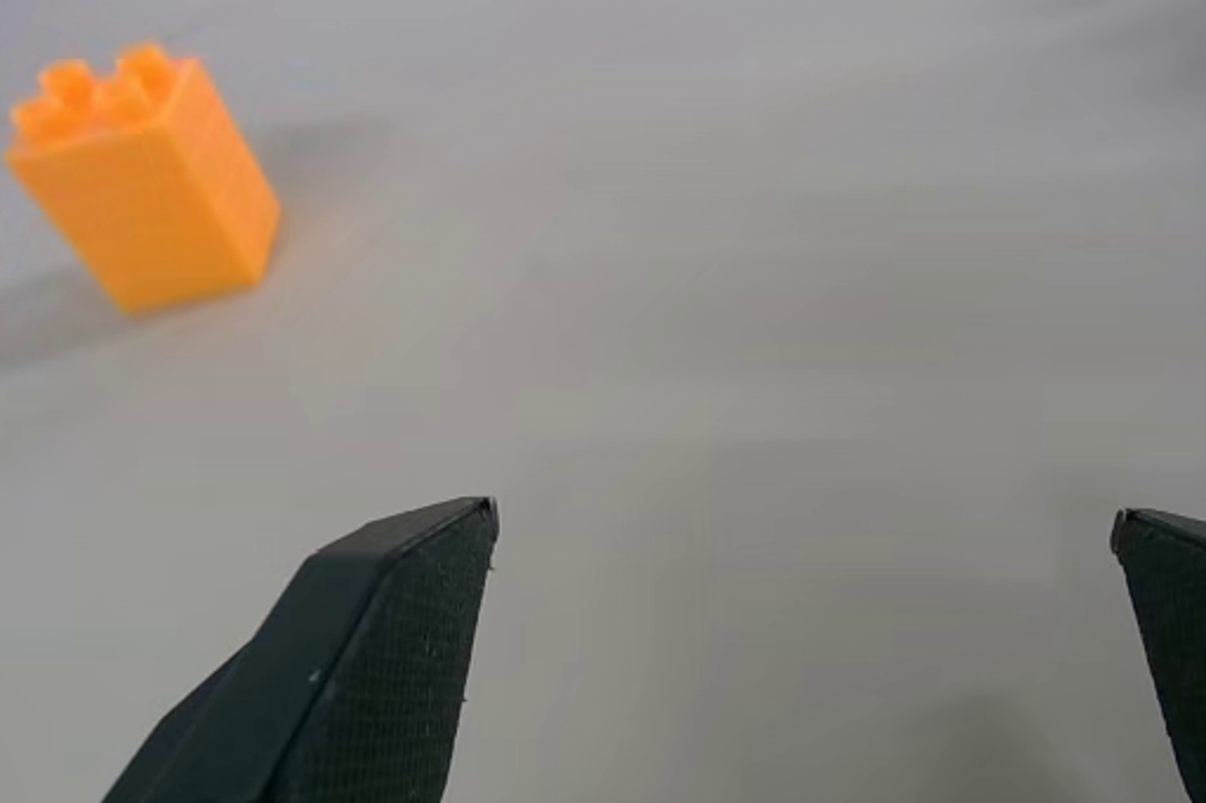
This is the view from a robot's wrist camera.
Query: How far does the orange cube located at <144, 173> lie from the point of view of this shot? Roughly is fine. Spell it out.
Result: nineteen centimetres
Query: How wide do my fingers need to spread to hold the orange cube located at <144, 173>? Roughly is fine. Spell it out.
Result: four centimetres
